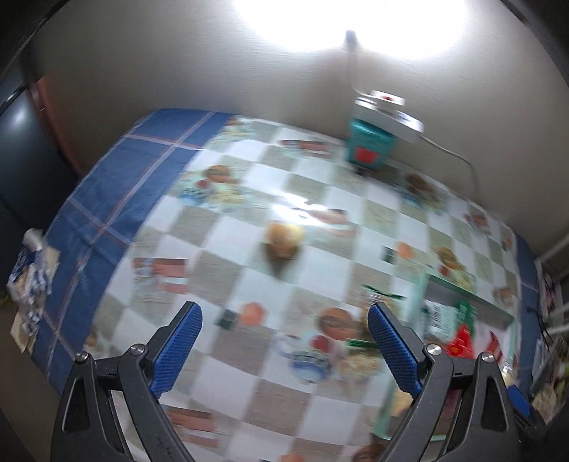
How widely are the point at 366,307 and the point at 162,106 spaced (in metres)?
0.682

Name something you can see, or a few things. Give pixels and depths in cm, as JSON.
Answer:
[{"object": "tray", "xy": [414, 302], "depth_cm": 25.0}, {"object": "white power strip", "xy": [389, 114], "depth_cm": 28.0}, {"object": "checkered tablecloth", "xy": [228, 249], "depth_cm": 28.3}, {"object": "small yellow snack", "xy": [283, 240], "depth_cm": 26.0}, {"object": "teal box", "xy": [370, 148], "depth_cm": 33.4}]

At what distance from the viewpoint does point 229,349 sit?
225 mm

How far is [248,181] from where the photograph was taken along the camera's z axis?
1.118 ft

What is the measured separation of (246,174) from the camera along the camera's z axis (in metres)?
0.348

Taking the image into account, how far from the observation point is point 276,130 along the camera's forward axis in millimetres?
409

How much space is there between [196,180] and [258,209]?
0.409 ft

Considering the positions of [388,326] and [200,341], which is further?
[200,341]

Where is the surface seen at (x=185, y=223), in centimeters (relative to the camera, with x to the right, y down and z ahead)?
(-14.3, -3.1, 29.6)

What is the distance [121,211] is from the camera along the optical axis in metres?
0.298

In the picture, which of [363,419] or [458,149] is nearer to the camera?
[363,419]

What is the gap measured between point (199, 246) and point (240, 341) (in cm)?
13.7

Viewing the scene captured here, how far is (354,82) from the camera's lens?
0.981 feet

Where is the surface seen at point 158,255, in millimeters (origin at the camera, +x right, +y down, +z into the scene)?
(-174, 15, 270)

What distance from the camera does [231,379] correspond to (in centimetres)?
20.9

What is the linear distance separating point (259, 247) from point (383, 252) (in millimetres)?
180

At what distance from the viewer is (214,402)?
0.192 meters
